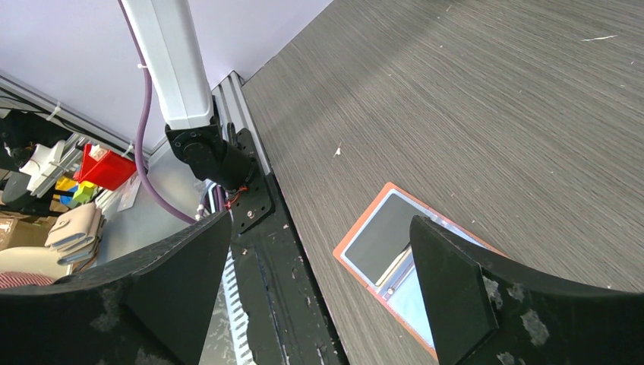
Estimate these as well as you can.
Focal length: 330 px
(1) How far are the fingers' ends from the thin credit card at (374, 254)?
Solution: approximately 203 millimetres
